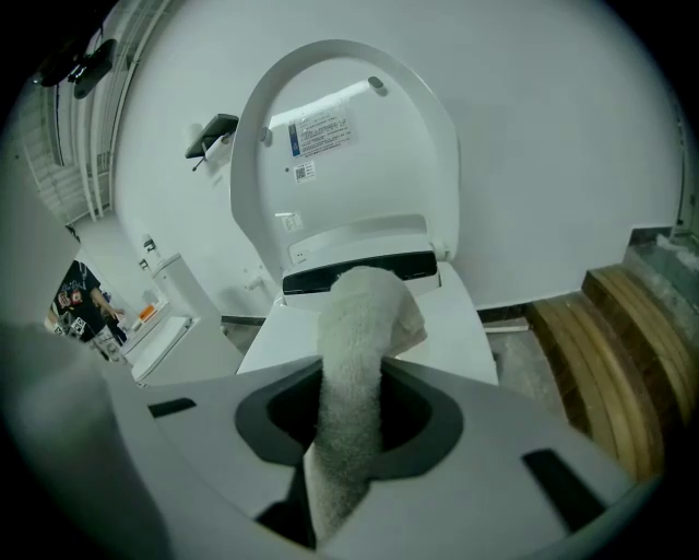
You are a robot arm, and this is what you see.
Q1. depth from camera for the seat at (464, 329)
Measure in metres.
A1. 0.186 metres

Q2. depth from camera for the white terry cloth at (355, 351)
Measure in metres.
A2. 0.083 metres

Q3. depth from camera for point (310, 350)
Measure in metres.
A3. 0.254 metres

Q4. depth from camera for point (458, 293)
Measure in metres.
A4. 0.220 metres

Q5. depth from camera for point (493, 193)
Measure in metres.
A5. 0.367 metres

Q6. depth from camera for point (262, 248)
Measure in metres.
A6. 0.352 metres

